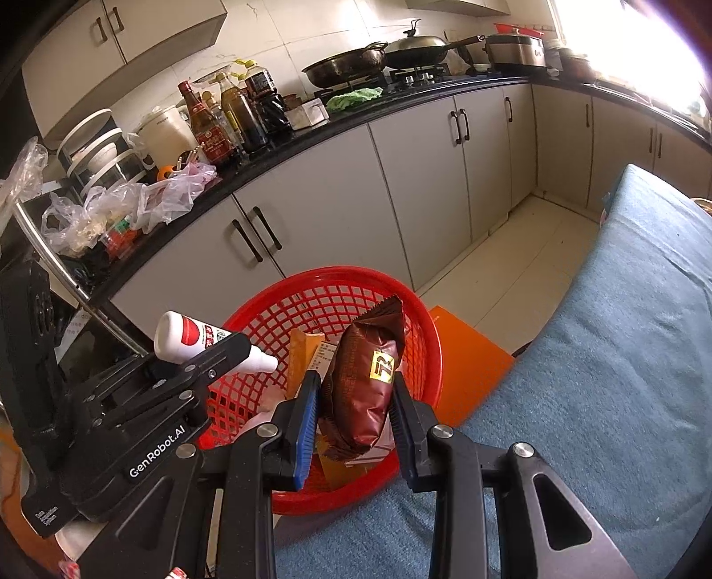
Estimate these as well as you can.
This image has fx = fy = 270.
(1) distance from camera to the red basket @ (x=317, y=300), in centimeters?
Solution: About 26.8 cm
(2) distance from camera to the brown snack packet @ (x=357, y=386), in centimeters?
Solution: About 9.8 cm
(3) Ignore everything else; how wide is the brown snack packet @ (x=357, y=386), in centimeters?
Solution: About 2.7 cm
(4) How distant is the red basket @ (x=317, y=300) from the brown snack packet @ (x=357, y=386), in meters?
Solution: About 0.177 m
